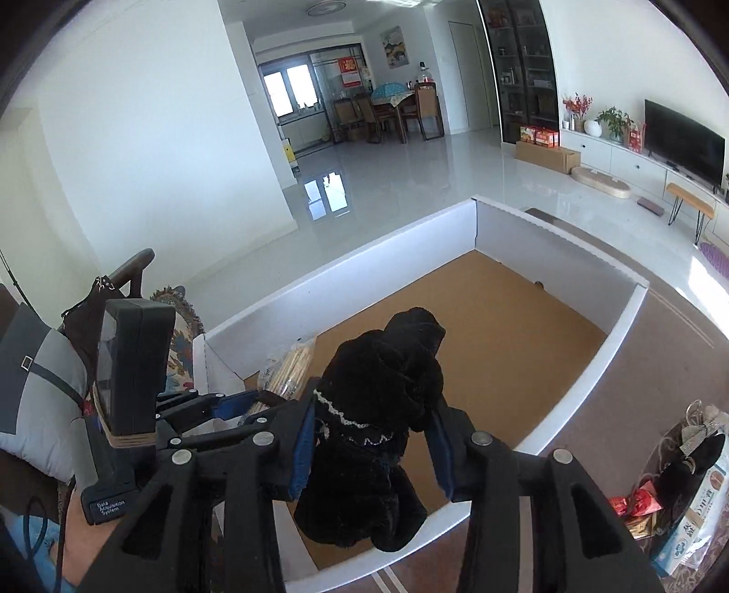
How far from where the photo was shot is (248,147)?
1.506 meters

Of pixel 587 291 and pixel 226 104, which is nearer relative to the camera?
pixel 587 291

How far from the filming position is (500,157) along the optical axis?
2.525 meters

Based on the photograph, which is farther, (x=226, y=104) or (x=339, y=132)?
(x=339, y=132)

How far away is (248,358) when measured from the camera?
0.370 metres

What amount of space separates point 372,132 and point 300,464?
196.95 inches

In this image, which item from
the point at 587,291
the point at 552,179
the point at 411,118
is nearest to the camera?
the point at 587,291

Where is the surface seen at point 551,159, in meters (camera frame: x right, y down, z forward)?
(1.747, -1.470, 1.972)

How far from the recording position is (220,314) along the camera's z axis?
162.7cm

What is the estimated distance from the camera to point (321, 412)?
95 mm

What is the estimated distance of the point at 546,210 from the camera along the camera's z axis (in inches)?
63.16

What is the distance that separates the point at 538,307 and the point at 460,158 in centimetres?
300.5

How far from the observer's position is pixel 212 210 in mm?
1645

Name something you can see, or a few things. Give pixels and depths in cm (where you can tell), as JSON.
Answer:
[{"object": "black fuzzy cloth", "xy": [387, 411], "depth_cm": 9.2}, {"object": "box", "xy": [699, 508]}]

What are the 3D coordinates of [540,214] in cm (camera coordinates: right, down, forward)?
(39.4, -22.7, 53.0)

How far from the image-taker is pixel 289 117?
4.134m

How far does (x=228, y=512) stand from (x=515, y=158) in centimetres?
335.0

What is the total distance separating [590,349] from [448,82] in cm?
456.5
